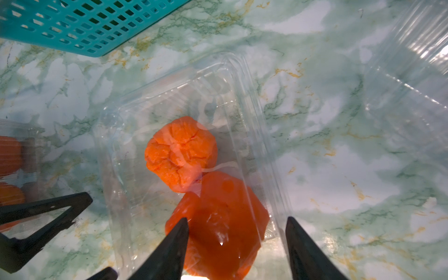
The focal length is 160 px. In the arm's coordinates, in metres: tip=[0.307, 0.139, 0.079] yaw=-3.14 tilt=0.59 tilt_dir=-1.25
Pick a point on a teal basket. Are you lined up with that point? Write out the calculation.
Teal basket: pixel (72, 24)
Going straight down, the gripper lands at: (236, 218)
Gap right in the image: about -0.169 m
Gap up in the image: about 0.159 m
Image right, in the arm's axes = (cos(yaw), sin(yaw)) = (cos(-3.14), sin(-3.14)) = (-1.000, -0.002)
Image up, in the arm's axes = (-sin(yaw), cos(yaw)) = (0.002, -1.000)
Move = gap right * image right + gap up * image up = -0.169 * (-1.000, -0.002) + 0.159 * (0.002, -1.000) = (0.169, -0.159) m
Goal = tip + move = (0.307, 0.139) + (0.169, -0.159) = (0.476, -0.020) m
Length of the move = sqrt(0.169^2 + (-0.159)^2) = 0.232 m
Lined up (within 0.02 m)? 0.232 >= 0.02, so no
